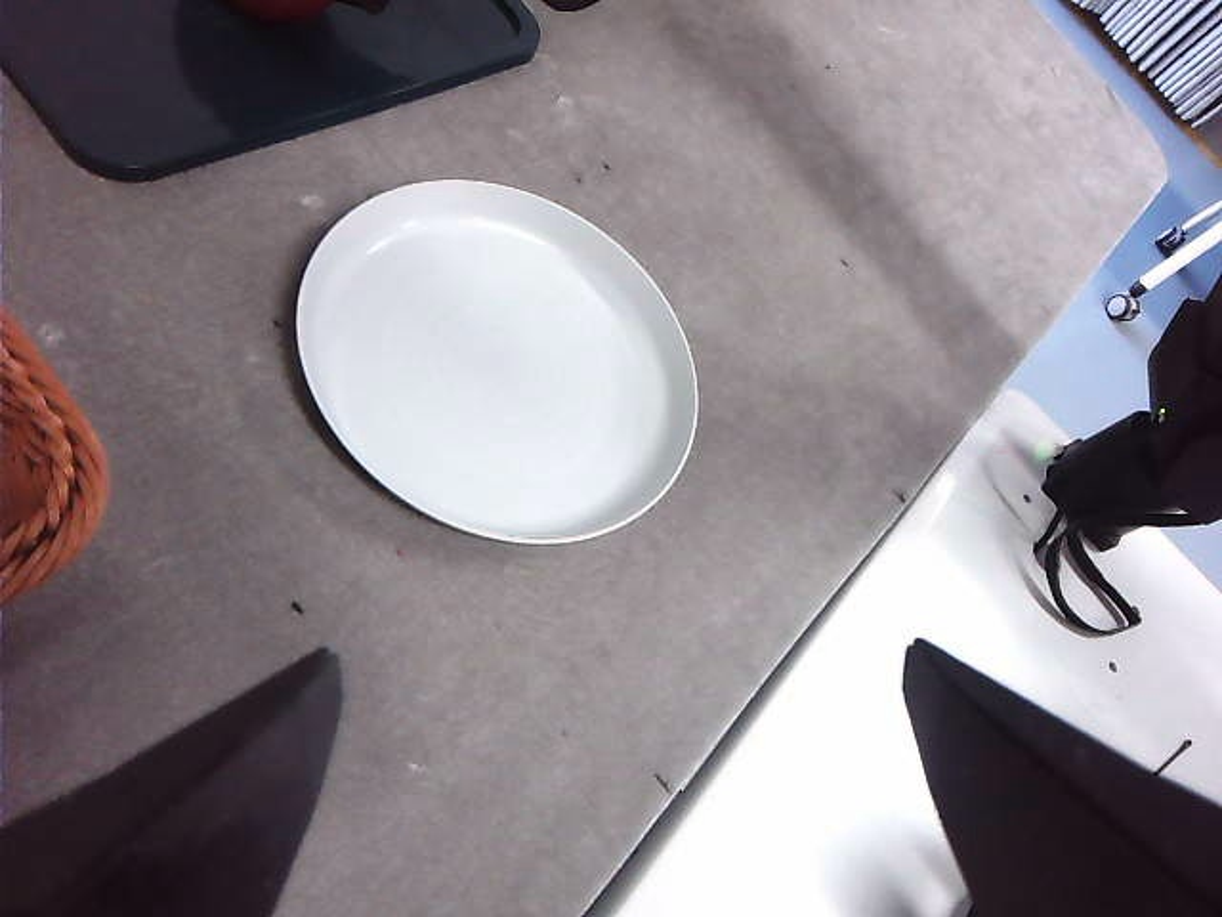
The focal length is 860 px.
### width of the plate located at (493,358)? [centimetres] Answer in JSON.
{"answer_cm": 18.8}

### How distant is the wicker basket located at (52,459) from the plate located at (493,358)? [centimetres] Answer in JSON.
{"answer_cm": 19.2}

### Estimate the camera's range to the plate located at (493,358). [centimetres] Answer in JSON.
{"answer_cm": 40.4}

